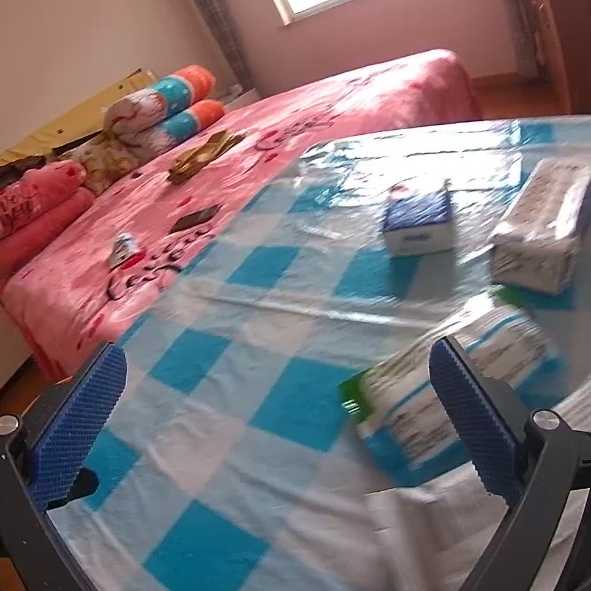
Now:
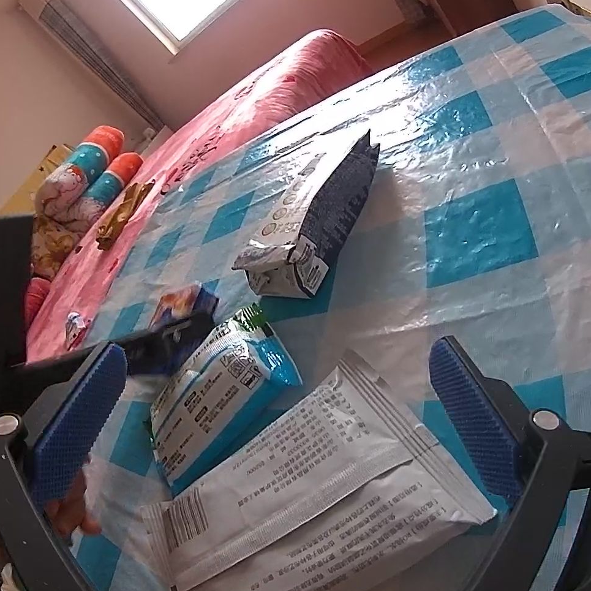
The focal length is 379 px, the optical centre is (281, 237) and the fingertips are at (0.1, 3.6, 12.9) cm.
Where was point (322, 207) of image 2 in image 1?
[582, 217]
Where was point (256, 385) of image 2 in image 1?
[539, 363]
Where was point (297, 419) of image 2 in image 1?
out of view
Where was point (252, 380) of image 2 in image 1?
[538, 357]
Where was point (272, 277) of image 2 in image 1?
[527, 263]
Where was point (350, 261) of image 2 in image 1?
[587, 272]
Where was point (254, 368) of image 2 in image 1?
[542, 345]
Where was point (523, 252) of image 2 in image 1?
out of view
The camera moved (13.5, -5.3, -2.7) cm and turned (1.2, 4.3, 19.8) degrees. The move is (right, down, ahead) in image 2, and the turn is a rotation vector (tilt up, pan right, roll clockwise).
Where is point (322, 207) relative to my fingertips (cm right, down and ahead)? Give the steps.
Match in image 1: (582, 217)
Lens distortion: too large to triangulate
Depth by eye: about 22.2 cm
Right of the camera = (x - centre x) * depth / focal length = (322 - 281) * 22.2 / 379 = 2.4 cm
Down from the camera = (y - centre y) * depth / focal length = (207 - 237) * 22.2 / 379 = -1.8 cm
Offset = (right, down, depth) - fingertips = (2.4, -1.8, 22.2) - (0.1, 3.6, 12.9) = (2.3, -5.4, 9.3) cm
If I closed now, would that point be between the fingertips? no
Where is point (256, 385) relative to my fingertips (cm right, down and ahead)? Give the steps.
Match in image 1: (539, 363)
Lens distortion: too large to triangulate
Depth by eye: about 17.1 cm
Right of the camera: about -1.2 cm
Down from the camera: about 7.1 cm
Offset = (right, down, depth) - fingertips = (-1.2, 7.1, 17.1) - (0.1, 3.6, 12.9) = (-1.3, 3.5, 4.2) cm
If I closed now, would that point be between the fingertips? no
